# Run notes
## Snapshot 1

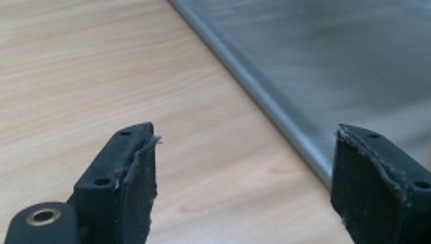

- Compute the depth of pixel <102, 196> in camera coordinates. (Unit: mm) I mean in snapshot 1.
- 70 millimetres
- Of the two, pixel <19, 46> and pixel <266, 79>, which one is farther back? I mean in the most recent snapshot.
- Pixel <19, 46>
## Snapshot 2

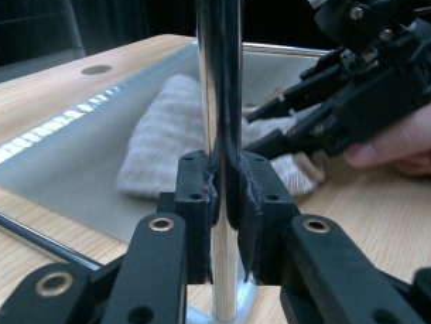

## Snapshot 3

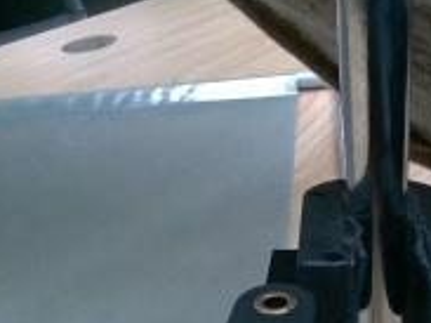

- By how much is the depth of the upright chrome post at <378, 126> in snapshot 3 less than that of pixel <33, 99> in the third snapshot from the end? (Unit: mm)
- 206 millimetres
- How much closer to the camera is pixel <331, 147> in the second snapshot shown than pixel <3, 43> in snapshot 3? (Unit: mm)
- 1515 millimetres
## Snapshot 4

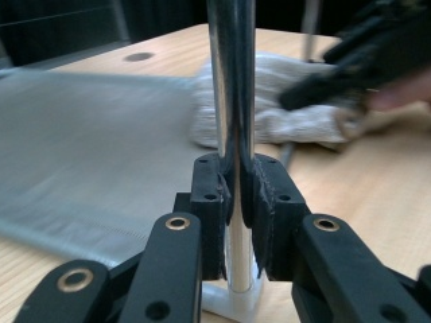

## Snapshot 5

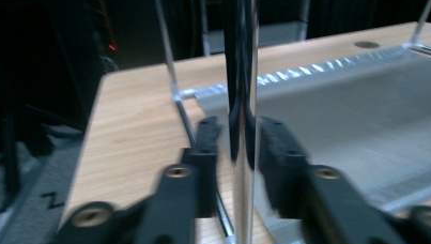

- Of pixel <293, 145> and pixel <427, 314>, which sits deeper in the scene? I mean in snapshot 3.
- Pixel <293, 145>
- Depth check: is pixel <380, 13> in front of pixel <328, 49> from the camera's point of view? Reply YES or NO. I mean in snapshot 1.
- NO
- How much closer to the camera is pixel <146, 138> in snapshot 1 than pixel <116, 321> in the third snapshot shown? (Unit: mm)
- 102 millimetres
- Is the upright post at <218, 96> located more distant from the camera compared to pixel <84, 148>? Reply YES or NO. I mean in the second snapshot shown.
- NO
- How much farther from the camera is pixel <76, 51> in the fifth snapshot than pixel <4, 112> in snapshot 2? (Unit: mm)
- 801 millimetres
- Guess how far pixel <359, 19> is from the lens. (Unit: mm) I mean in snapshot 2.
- 166 millimetres
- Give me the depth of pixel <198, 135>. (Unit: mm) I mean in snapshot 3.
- 317 millimetres
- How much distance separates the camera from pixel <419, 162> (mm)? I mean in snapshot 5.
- 224 millimetres
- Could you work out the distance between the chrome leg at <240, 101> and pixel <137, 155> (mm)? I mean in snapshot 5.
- 220 millimetres
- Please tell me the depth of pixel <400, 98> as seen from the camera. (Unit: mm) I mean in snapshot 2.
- 183 millimetres
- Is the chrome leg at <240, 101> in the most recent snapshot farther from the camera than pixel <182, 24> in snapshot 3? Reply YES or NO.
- NO
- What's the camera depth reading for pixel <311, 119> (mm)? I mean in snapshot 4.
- 231 millimetres
